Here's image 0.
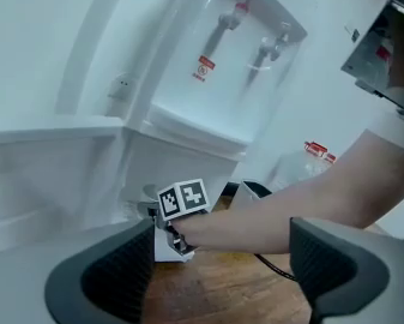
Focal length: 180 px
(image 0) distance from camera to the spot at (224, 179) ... 494 millimetres.
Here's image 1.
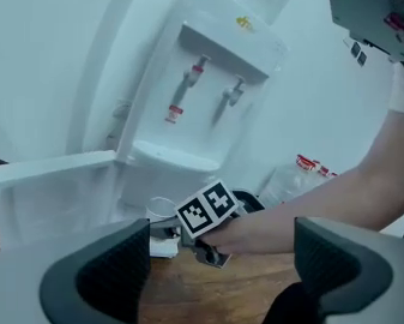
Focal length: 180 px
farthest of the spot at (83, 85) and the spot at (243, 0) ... The spot at (83, 85).
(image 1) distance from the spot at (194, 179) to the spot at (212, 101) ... 211 millimetres.
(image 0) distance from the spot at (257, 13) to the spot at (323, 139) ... 1134 millimetres.
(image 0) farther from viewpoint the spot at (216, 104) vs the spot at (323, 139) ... The spot at (323, 139).
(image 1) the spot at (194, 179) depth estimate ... 492 millimetres.
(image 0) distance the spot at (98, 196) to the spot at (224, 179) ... 308 millimetres.
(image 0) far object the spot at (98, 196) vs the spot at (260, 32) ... The spot at (98, 196).
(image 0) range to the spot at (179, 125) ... 302 millimetres.
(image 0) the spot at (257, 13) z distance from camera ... 267 millimetres.
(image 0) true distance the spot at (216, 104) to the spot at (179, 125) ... 104 millimetres.
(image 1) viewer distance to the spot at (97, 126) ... 776 millimetres.
